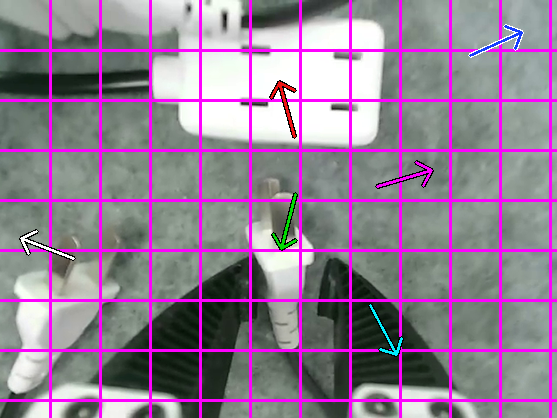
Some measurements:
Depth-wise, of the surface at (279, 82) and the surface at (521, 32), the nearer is the surface at (279, 82).
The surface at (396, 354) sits 9.0 centimeters from the camera.
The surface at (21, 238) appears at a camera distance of 11.0 centimeters.
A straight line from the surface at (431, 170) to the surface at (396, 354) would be 6.1 centimeters long.
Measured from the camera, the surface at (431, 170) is 12.5 centimeters away.
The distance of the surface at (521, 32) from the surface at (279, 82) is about 8.2 centimeters.
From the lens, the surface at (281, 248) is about 10.3 centimeters away.
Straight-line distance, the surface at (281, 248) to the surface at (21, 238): 7.3 centimeters.
